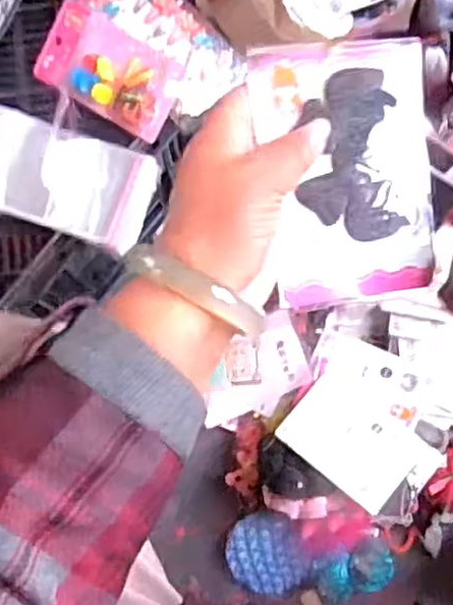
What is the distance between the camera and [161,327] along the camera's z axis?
294mm

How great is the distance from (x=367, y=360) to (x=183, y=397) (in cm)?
47.3

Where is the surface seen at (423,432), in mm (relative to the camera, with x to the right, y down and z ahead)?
(223, 147, 718)

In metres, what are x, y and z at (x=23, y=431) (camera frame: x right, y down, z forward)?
(-0.084, 0.054, 0.281)

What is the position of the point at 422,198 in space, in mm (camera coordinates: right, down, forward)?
(107, -56, 357)

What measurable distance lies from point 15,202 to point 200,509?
40.5cm

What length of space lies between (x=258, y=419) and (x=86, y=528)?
50.1cm

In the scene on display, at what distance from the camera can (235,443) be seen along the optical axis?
0.777m

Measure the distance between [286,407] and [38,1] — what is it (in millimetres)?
515

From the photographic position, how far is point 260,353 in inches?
30.40

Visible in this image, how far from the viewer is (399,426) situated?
70.1 cm

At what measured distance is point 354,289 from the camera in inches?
14.15

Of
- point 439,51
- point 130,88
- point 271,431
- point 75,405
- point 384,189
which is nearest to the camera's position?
point 75,405

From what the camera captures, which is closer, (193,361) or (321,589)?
(193,361)

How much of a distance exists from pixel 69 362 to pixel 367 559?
0.559 meters

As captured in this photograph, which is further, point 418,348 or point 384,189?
point 418,348

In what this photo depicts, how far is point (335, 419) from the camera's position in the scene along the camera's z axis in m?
0.719

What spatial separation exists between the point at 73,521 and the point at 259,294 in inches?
5.59

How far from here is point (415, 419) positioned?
70.9 cm

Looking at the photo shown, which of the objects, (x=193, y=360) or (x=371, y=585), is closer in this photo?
(x=193, y=360)

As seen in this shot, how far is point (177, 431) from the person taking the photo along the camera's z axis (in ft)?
0.989

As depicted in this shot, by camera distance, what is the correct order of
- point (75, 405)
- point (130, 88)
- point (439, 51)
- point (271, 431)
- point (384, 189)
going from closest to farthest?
point (75, 405), point (384, 189), point (130, 88), point (271, 431), point (439, 51)

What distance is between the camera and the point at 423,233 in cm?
35.7
